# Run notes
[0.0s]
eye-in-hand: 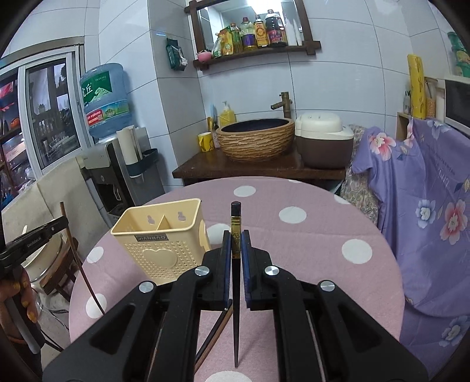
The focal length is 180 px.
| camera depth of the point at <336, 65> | 71.7 cm |
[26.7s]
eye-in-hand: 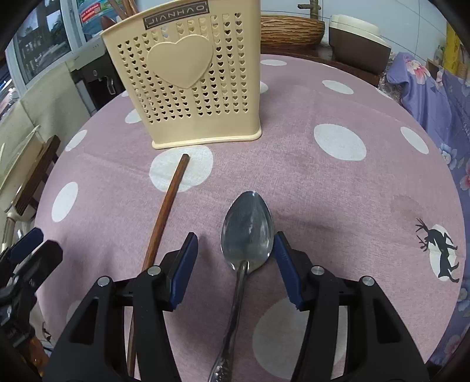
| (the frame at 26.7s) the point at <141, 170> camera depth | 18.3 cm |
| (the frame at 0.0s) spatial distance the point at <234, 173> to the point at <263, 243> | 42.2 cm |
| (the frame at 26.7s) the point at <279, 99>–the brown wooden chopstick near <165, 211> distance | 22.6 cm |
